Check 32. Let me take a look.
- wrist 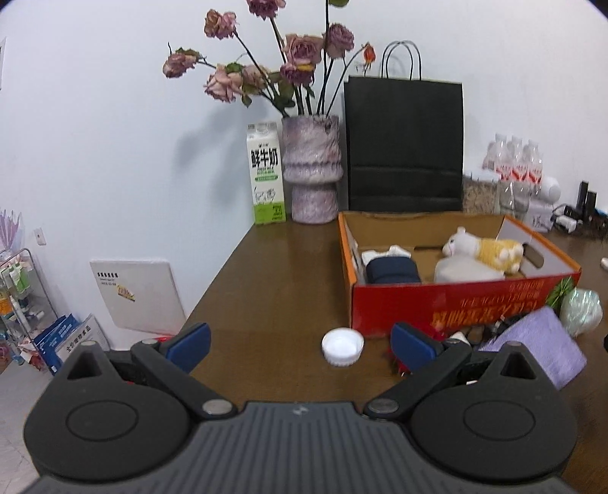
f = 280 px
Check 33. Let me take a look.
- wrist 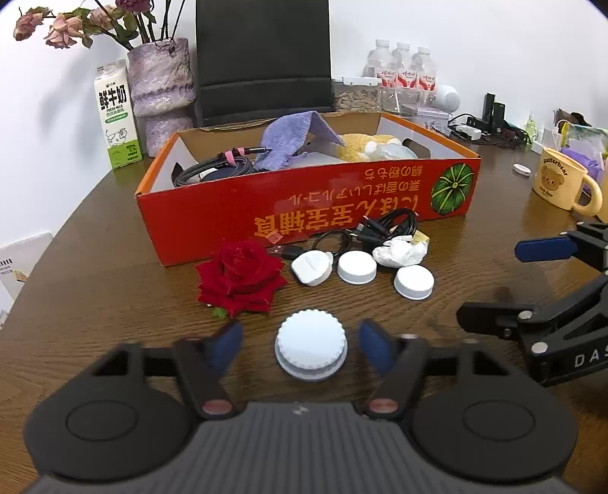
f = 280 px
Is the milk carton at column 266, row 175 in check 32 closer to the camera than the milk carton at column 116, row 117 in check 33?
no
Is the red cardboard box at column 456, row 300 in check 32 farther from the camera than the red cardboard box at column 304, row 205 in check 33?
yes
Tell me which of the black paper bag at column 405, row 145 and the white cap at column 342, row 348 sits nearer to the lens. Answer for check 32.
the white cap
